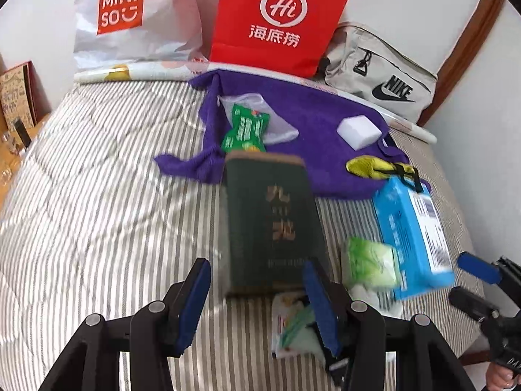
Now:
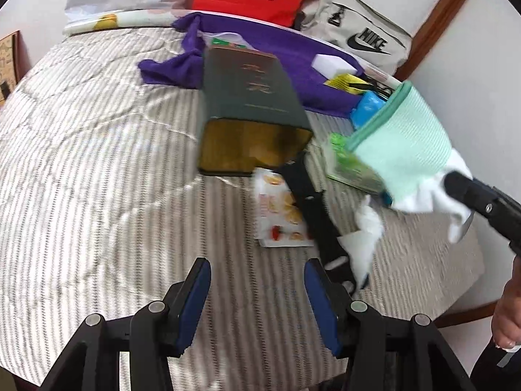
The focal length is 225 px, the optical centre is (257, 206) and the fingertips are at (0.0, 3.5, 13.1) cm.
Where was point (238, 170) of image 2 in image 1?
[260, 292]
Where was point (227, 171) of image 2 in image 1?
[250, 293]
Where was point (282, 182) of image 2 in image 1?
[297, 301]
